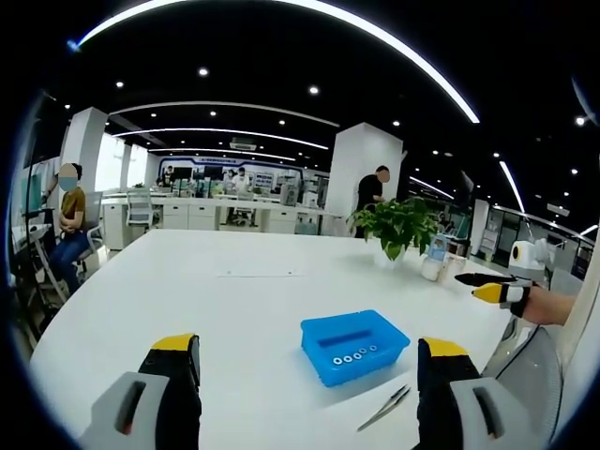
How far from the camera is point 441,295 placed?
59.9cm

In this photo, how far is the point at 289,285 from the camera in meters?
0.559

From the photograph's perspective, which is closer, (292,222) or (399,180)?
(292,222)

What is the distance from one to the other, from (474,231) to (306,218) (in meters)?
4.591

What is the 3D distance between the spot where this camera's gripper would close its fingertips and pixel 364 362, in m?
0.186

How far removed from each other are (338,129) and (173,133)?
14.430 feet

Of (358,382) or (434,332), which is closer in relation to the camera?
(358,382)

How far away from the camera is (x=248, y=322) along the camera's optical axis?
1.201 ft

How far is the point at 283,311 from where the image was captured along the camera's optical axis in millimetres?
428

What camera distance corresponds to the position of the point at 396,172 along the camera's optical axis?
3.027m

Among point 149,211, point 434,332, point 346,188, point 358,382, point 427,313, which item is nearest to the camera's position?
point 358,382

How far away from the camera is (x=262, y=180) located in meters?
5.194

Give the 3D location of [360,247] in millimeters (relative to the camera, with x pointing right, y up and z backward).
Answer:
(293, -25, -1146)

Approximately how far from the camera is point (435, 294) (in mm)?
600

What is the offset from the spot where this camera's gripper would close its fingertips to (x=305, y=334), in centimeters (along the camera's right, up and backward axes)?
(-1.3, -8.8, -17.8)

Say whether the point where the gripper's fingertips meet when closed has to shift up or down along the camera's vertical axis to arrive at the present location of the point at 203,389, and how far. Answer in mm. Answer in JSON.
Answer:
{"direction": "down", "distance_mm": 144}

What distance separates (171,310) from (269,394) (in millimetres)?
275

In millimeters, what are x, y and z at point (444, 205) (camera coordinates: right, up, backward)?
(3519, 977, -4282)

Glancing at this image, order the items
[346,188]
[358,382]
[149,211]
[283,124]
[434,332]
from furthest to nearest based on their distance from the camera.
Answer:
[283,124], [346,188], [149,211], [434,332], [358,382]

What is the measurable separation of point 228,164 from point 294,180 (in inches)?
78.19

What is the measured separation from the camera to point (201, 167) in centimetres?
462.8

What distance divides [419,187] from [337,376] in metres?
5.481

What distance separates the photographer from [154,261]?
1.688ft

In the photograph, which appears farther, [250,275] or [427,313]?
[250,275]

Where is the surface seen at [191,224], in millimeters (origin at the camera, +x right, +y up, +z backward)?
(-1557, 240, -2240)

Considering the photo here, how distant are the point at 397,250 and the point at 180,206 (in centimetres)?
251.4

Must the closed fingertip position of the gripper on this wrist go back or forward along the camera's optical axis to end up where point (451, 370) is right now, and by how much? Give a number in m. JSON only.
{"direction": "back", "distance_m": 0.059}
